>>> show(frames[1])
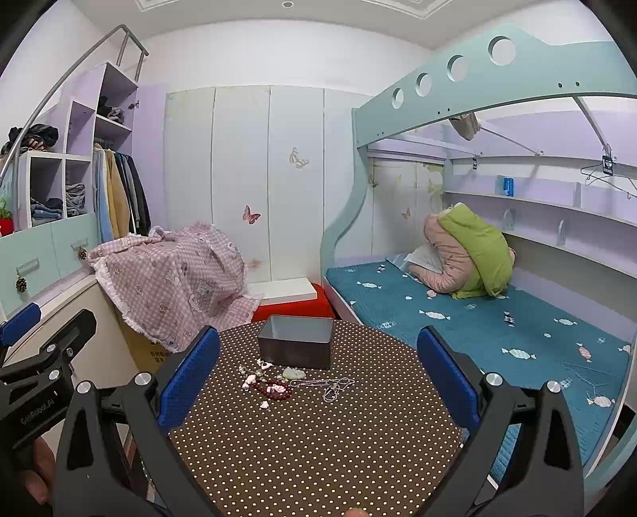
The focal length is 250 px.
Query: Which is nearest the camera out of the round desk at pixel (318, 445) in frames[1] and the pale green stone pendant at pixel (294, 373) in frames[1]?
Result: The round desk is in front.
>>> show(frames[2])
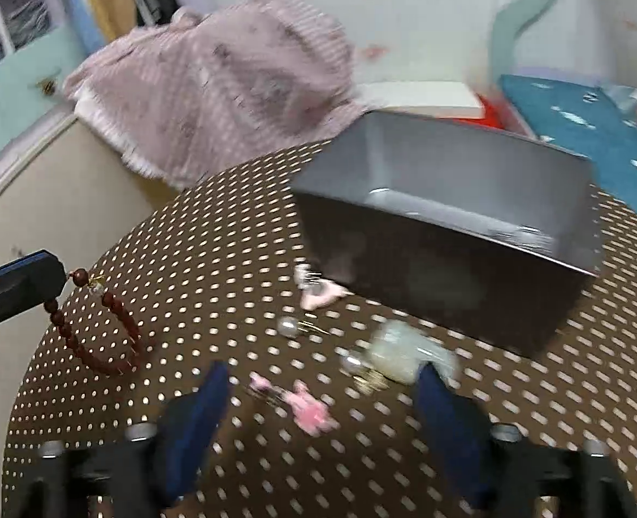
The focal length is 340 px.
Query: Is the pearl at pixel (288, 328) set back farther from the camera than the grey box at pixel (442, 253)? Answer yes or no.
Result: Yes
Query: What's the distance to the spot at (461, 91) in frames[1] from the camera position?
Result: Maybe 0.64 m.
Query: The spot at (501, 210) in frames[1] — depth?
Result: 1.38 m, roughly.
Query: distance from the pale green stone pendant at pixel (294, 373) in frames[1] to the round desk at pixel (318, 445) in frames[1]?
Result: Estimated: 0.17 m.
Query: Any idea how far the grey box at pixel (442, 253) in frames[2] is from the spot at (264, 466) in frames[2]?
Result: Best guess: 0.12 m.
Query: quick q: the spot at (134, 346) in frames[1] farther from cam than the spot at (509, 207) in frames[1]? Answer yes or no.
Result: No
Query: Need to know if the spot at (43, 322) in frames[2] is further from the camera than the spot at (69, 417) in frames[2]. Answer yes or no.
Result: Yes
